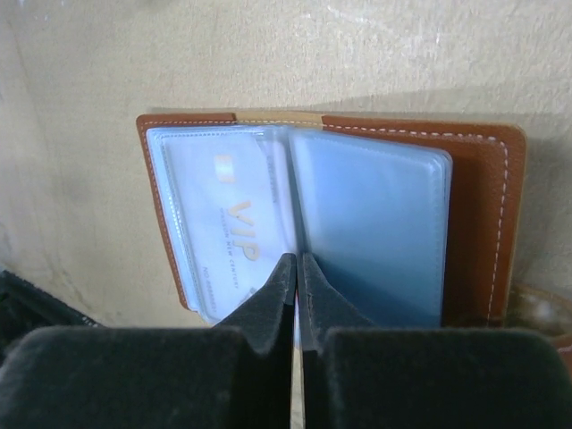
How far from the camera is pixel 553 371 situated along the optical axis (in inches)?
1.21

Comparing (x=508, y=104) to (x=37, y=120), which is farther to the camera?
(x=37, y=120)

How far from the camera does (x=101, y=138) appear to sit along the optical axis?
0.213 metres

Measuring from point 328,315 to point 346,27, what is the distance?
83 mm

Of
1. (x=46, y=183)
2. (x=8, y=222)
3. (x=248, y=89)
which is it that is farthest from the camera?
(x=8, y=222)

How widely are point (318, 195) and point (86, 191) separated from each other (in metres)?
0.179

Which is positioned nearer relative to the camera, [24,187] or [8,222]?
[24,187]

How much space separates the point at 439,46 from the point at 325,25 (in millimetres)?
35

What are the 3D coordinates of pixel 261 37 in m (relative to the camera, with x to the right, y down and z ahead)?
(-0.008, -0.060, 0.133)

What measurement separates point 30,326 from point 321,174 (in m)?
0.380

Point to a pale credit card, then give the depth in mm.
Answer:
(223, 223), 160 mm

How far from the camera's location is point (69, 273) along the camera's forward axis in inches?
12.30

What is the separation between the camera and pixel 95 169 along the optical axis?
0.750 feet

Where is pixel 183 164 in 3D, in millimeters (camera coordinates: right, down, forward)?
(-42, -20, 161)

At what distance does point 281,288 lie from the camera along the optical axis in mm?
104

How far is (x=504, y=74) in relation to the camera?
9.5 cm

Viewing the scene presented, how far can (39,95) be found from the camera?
0.235 meters

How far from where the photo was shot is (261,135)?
0.134 m
